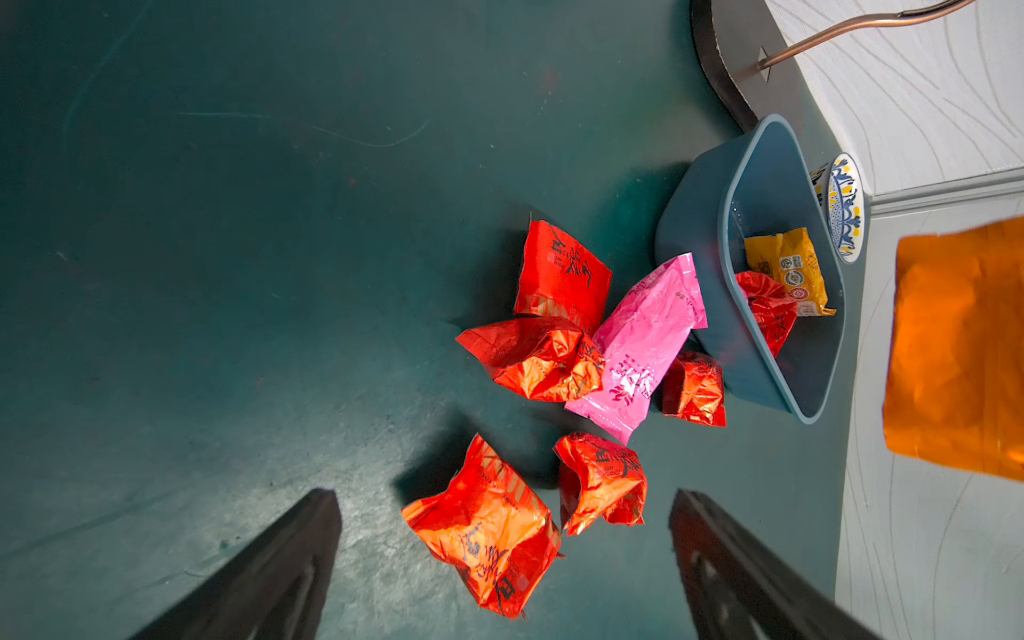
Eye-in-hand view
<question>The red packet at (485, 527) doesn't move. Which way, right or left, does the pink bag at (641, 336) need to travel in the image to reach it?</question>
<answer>Left.</answer>
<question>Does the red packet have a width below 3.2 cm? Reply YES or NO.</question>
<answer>NO.</answer>
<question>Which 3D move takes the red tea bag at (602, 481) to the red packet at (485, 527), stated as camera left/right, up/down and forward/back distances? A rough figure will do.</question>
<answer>7 cm left, then 1 cm down, then 3 cm back.</answer>
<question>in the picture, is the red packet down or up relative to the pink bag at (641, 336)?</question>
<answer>Down.</answer>
